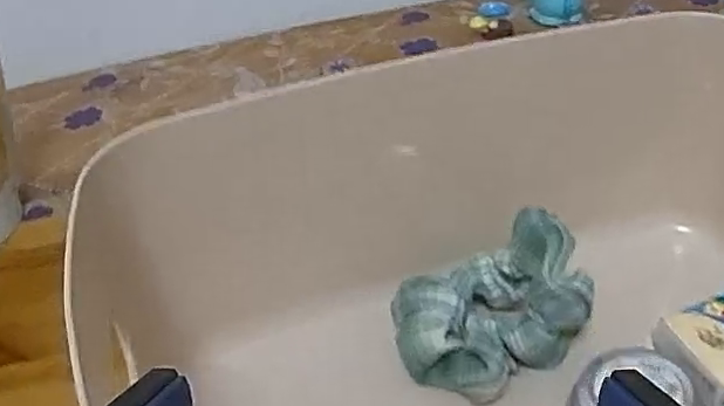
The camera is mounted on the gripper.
Which way would a fan aimed from the floral strip at the green scrunchie push the air, left or right as seen by the camera?
Answer: right
Turn the photo upside down with a half-turn. Is the green scrunchie then to the right or left of the floral strip?
Answer: left
Compared with the floral strip, does the green scrunchie need the focus ring turned more toward minimum focus?
Answer: yes
Suppose a leash fixed at the camera lets a toy go as far as the floral strip at most. Could the toy get to the green scrunchie?
Answer: yes
